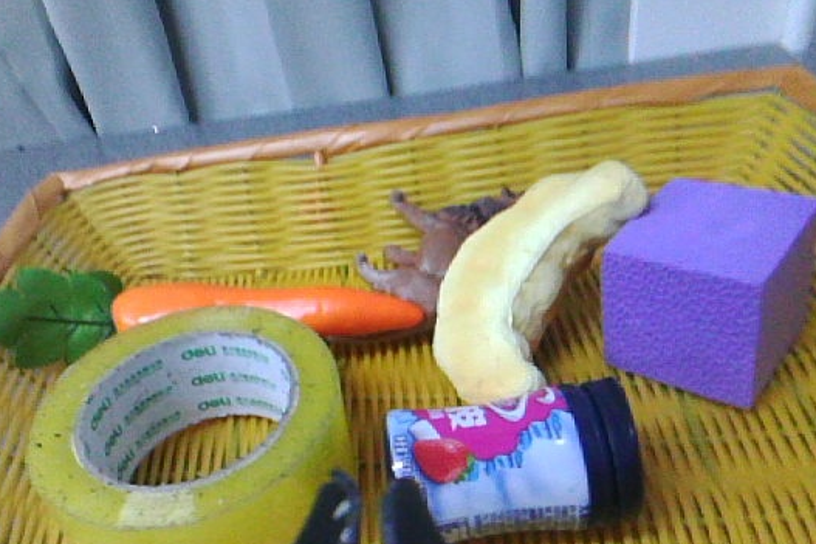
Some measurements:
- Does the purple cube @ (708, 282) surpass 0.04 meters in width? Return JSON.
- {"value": true}
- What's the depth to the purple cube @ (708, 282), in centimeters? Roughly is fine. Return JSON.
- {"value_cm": 27}
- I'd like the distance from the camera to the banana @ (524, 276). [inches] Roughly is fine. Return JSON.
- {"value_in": 12}
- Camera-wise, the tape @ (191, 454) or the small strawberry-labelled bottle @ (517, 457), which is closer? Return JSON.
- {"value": "small strawberry-labelled bottle"}
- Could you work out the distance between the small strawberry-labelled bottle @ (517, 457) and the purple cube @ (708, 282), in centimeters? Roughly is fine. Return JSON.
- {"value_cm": 10}
